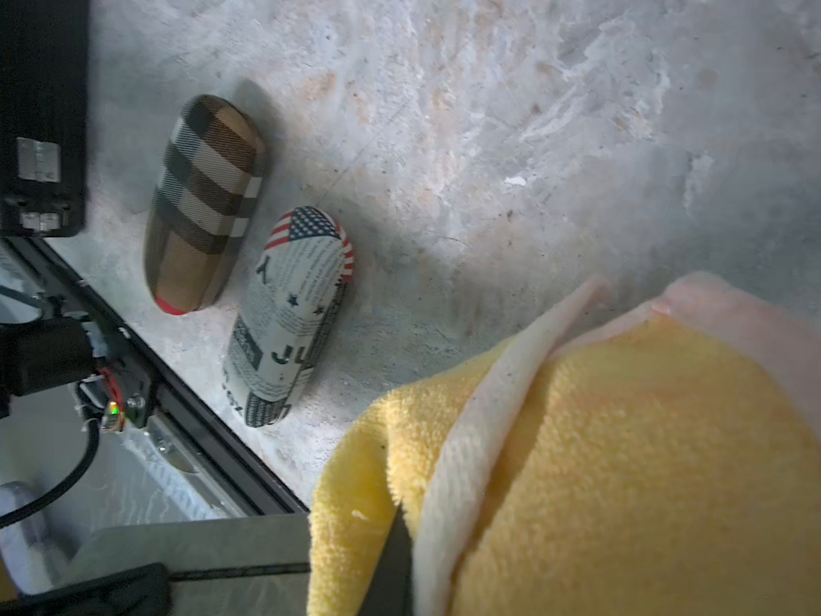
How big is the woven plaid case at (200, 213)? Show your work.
Real size ≈ 15.5 cm
Edges: (174, 314), (230, 103)
Size in the image = √((230 − 174)² + (314 − 103)²) = 218 px
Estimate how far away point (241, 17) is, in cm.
25.1
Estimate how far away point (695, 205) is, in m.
0.163
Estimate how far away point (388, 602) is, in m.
0.068
